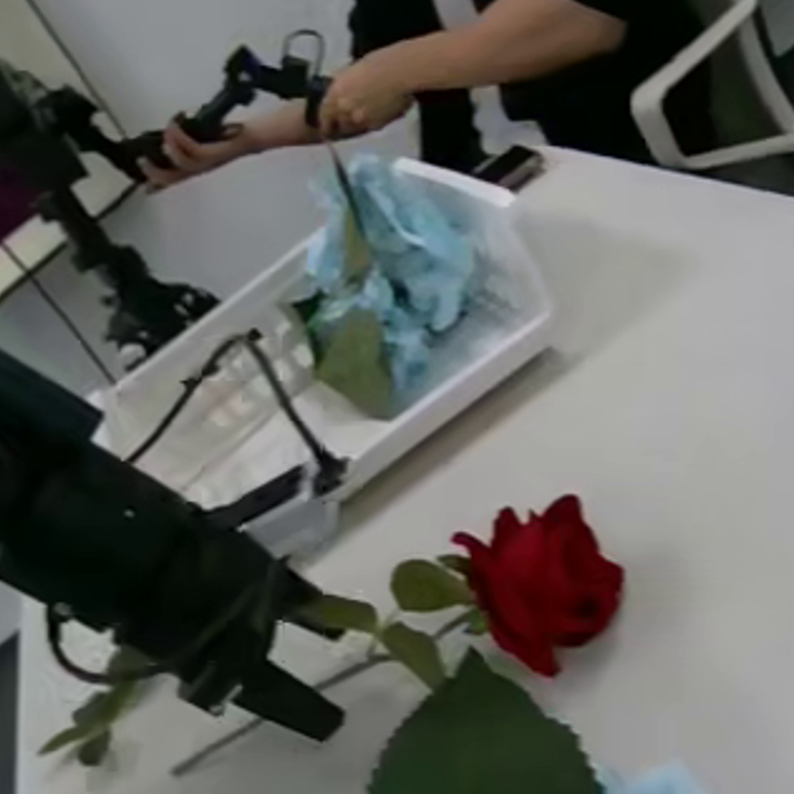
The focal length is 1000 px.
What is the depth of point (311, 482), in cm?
50.7
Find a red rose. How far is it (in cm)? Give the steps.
Pixel: (535, 588)
Endpoints: (509, 511), (580, 644)
Span in the image = √((580 − 509)² + (644 − 511)²) = 151 px
Real span ≈ 8.2 cm
Depth = focal length × real span / span in the image = 1000 × 8.2 / 151 = 54.3 cm
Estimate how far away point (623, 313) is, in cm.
74.5
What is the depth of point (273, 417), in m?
0.917
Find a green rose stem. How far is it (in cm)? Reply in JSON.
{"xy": [195, 762], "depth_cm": 63.6}
